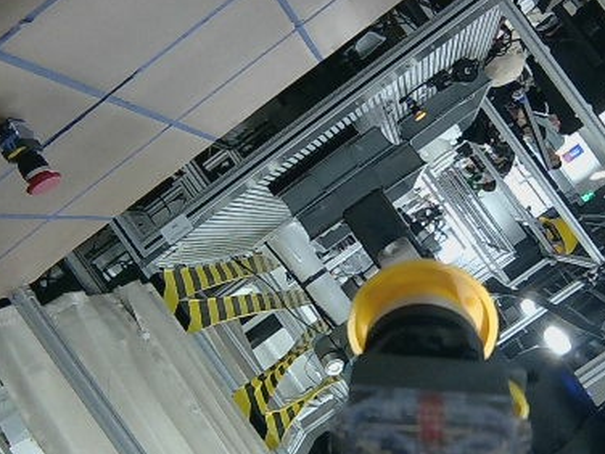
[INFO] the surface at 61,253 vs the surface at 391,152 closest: the surface at 61,253
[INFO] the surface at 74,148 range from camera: 1.0 m
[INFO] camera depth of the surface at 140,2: 0.8 m
